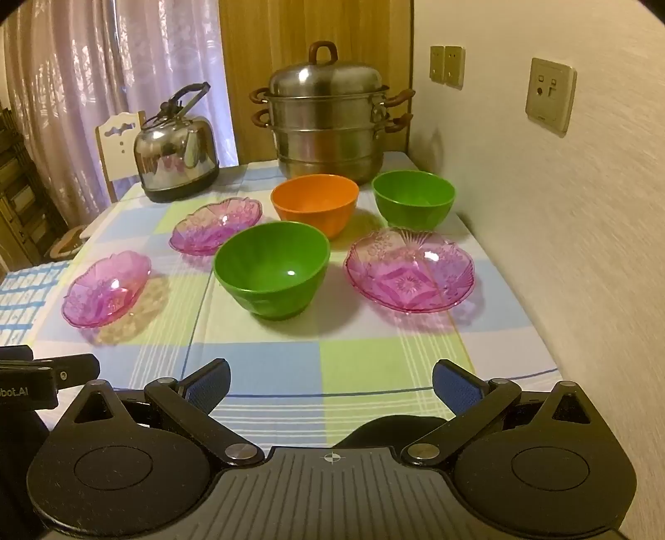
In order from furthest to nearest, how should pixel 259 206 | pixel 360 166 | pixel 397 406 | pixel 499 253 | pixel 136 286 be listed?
pixel 360 166
pixel 259 206
pixel 499 253
pixel 136 286
pixel 397 406

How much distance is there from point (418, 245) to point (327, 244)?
0.167 m

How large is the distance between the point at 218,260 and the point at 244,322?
8.8 centimetres

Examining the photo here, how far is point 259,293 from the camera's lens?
32.6 centimetres

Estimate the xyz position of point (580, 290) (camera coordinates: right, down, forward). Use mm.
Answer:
(287, 2, 272)

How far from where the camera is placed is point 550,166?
11.59 inches

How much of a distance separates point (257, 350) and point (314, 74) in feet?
1.689

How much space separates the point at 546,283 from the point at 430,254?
7.24 inches

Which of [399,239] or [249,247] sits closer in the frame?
[249,247]

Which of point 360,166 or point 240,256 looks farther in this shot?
point 360,166

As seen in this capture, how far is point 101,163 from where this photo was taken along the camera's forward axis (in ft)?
4.578

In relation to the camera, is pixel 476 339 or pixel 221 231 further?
pixel 221 231

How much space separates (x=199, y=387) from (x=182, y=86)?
1805 millimetres

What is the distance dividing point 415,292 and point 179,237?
0.417 m

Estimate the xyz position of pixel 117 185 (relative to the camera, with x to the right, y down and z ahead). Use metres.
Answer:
(-1.335, -0.644, 1.540)

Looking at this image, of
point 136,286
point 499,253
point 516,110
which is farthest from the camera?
point 499,253

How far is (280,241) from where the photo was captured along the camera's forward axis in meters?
0.436

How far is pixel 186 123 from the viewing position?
604mm

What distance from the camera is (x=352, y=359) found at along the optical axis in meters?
0.349

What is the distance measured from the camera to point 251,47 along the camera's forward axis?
0.608 metres

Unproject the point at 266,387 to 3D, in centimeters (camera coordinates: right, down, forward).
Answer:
(-7.1, 10.9, 32.6)

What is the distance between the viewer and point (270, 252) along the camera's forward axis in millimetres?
438

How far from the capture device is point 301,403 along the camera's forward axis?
0.310 metres
